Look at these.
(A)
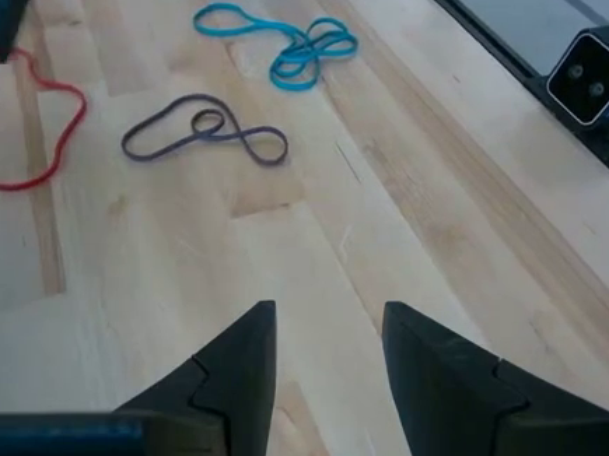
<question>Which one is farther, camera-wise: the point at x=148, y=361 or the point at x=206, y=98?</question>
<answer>The point at x=206, y=98.</answer>
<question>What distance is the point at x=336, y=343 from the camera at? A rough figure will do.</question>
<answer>Approximately 0.21 m.</answer>
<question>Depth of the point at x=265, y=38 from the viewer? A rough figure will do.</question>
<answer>Approximately 0.34 m.</answer>
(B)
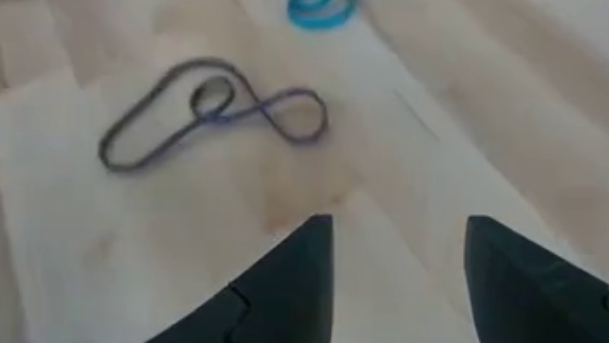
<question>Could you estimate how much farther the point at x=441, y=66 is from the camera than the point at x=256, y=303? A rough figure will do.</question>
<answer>Approximately 0.17 m.</answer>
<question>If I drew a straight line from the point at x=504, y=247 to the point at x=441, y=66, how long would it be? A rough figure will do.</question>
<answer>Approximately 0.17 m.</answer>
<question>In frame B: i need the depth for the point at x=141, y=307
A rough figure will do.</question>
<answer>Approximately 0.21 m.</answer>
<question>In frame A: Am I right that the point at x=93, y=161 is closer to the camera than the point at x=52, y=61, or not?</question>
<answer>Yes.</answer>
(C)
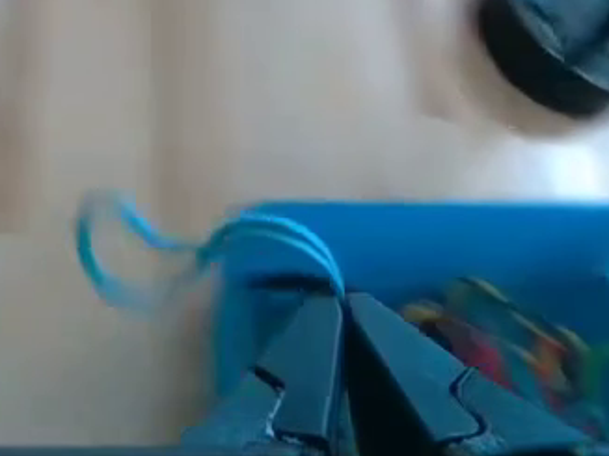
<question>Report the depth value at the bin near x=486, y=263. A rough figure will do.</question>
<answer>Approximately 0.29 m.</answer>
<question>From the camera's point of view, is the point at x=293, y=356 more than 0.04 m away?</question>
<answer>Yes.</answer>
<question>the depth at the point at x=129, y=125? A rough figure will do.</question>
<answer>Approximately 0.27 m.</answer>
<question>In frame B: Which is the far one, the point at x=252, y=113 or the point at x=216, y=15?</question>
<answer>The point at x=216, y=15.</answer>
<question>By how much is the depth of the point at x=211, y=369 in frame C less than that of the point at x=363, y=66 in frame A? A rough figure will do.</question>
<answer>0.10 m.</answer>
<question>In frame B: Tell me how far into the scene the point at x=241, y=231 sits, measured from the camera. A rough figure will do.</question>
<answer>Approximately 0.22 m.</answer>
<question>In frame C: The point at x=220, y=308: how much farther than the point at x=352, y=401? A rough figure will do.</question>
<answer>Approximately 0.15 m.</answer>
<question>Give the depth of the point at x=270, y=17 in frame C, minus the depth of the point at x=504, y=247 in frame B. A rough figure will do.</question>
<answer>0.25 m.</answer>
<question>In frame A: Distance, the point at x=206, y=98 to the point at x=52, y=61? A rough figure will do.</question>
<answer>Approximately 0.12 m.</answer>
